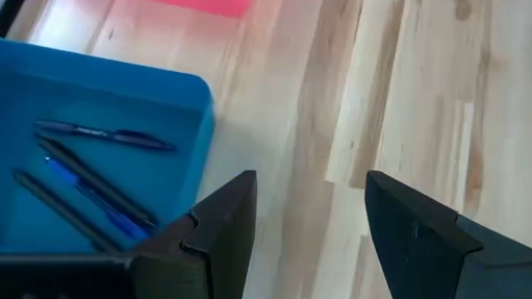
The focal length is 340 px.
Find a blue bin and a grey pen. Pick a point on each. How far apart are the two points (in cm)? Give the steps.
Blue bin: at (21, 83), depth: about 34.1 cm
Grey pen: at (132, 138), depth: about 32.8 cm
Difference across the image: about 13.3 cm
Depth difference = 34.1 - 32.8 = 1.3 cm
Total distance = sqrt(difference across the image^2 + depth difference^2) = sqrt(13.3^2 + 1.3^2) = 13.4 cm
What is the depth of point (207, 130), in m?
0.299
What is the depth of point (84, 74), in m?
0.322
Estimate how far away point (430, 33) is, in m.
0.366
